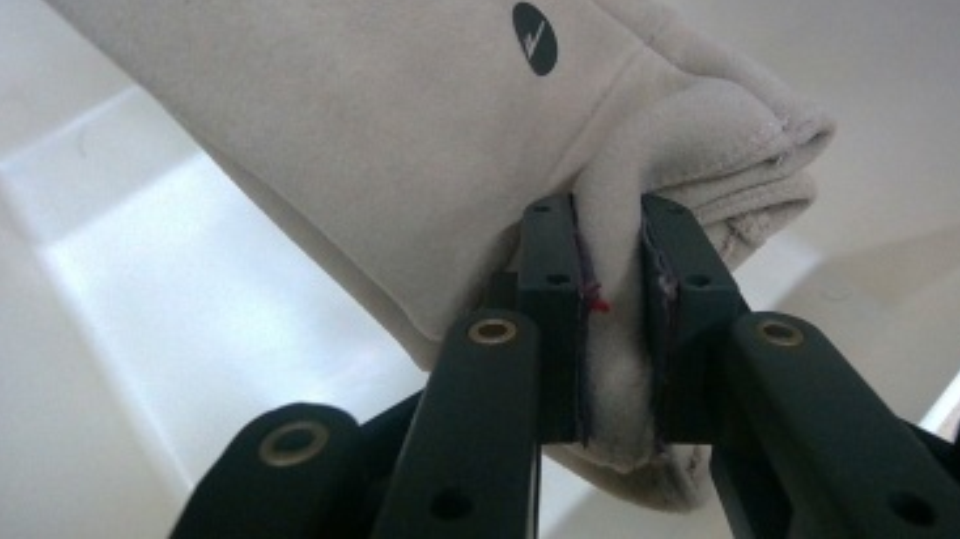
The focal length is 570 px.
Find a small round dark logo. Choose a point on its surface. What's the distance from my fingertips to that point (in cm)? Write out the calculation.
Where the fingertips would meet: pixel (597, 263), depth ~ 11.4 cm
Small round dark logo: pixel (532, 22), depth ~ 12.6 cm
Forward = object depth - fingertip depth = 12.6 - 11.4 = 1.2 cm
Right of the fingertips ~ -1.3 cm
Down from the fingertips ~ -5.3 cm
Straight-line distance = sqrt(forward**2 + right**2 + down**2) = sqrt(1.2**2 + (-1.3)**2 + (-5.3)**2) = 5.6 cm
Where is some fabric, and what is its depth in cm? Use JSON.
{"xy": [419, 69], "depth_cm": 11.4}
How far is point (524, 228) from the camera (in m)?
0.09
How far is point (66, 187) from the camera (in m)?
0.22
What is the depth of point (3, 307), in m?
0.17
